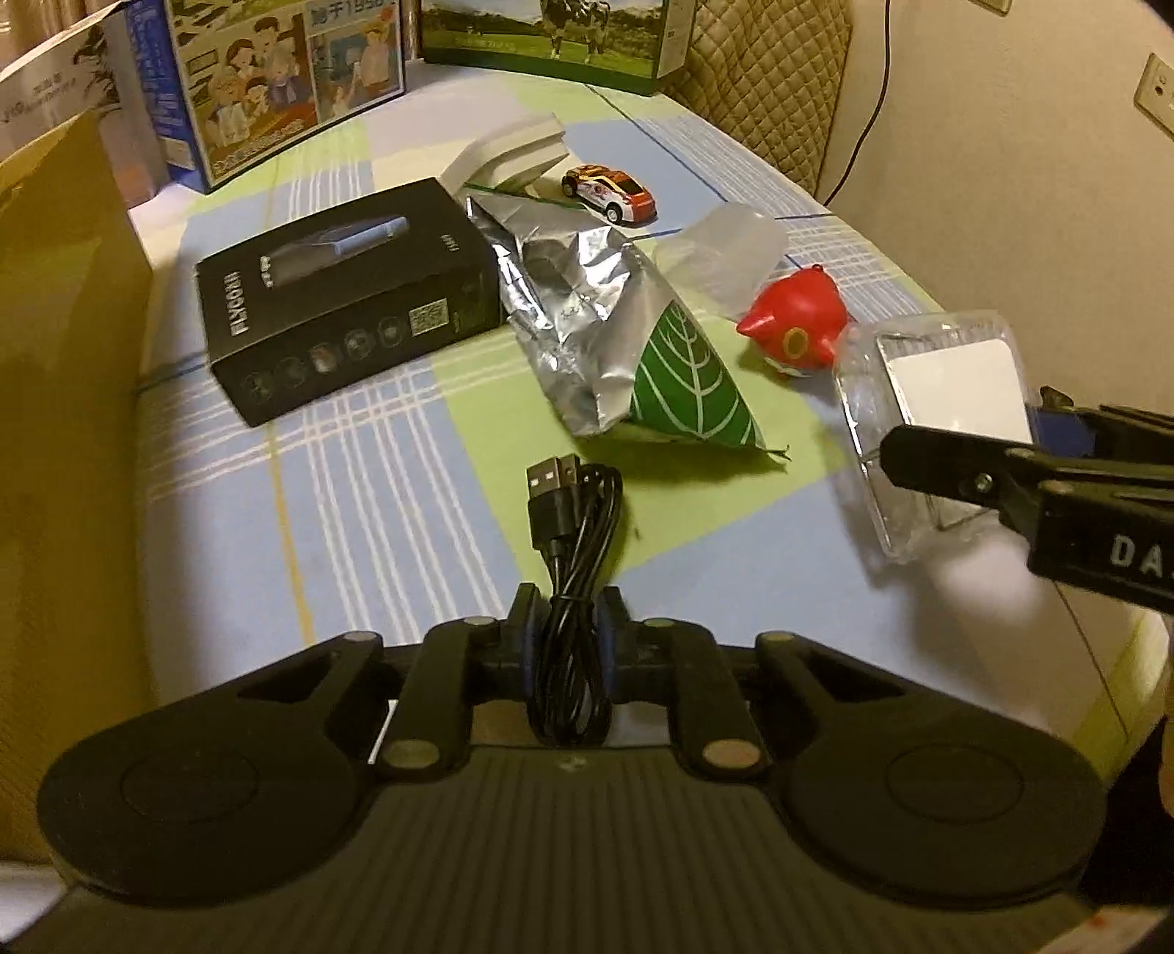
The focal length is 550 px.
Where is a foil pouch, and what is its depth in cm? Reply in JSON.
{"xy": [613, 346], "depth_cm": 19.1}
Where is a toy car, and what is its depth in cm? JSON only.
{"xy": [609, 190], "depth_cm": 29.6}
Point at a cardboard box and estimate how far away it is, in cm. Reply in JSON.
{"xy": [625, 44], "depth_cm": 40.5}
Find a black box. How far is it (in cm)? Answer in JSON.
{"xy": [328, 299], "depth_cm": 19.2}
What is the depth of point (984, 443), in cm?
11.2
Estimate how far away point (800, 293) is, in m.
0.219
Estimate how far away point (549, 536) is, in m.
0.164
